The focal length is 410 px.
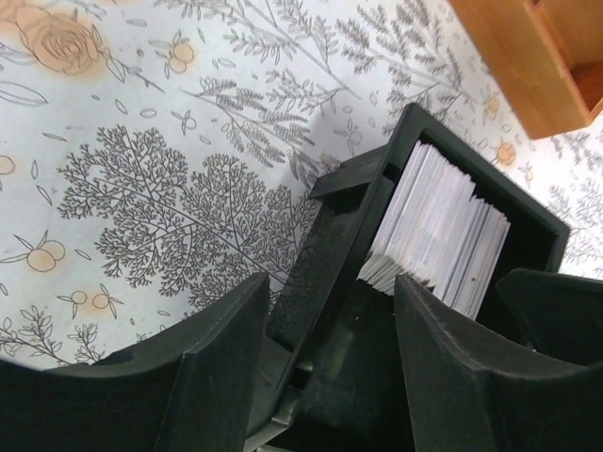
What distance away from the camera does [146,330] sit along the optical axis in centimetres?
20.1

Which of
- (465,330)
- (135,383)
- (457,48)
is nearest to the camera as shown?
(135,383)

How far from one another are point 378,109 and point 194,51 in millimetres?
112

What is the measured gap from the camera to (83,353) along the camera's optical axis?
0.192 meters

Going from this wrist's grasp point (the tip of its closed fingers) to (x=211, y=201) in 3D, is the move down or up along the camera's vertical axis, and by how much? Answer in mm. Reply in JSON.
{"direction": "up", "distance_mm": 33}

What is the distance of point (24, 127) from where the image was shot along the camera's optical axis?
0.188 m

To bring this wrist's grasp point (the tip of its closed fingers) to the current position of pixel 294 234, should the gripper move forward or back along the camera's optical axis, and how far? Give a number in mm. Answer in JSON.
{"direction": "forward", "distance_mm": 82}

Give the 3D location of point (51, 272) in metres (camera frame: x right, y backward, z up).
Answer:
(-0.110, -0.189, -0.021)

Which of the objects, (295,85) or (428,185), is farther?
(295,85)

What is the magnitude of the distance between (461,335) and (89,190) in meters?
0.177

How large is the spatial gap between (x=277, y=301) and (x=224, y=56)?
13.4 cm

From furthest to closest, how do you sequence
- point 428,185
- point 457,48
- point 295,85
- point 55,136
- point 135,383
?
point 457,48 > point 295,85 > point 55,136 > point 428,185 > point 135,383

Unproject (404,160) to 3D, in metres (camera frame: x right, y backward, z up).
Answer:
(0.043, -0.166, 0.027)

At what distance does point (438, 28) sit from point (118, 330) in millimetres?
272

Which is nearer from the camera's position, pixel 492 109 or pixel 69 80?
pixel 69 80

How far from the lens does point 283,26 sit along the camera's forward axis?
0.234 metres

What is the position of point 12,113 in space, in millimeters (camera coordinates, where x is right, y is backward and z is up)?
(-124, -187, 49)

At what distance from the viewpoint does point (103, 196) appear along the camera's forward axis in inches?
7.77

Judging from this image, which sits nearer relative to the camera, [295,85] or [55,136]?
[55,136]

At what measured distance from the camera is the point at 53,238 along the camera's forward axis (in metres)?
0.189

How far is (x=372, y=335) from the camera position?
0.806ft

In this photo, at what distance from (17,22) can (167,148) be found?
7.9 centimetres

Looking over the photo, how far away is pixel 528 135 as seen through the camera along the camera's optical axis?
0.995 ft

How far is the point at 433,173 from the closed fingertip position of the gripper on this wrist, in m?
0.066

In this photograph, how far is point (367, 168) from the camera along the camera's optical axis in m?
0.178

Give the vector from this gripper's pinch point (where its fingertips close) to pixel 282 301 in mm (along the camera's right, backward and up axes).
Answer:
(-21, -66, -20)

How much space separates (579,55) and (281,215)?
28.9 centimetres
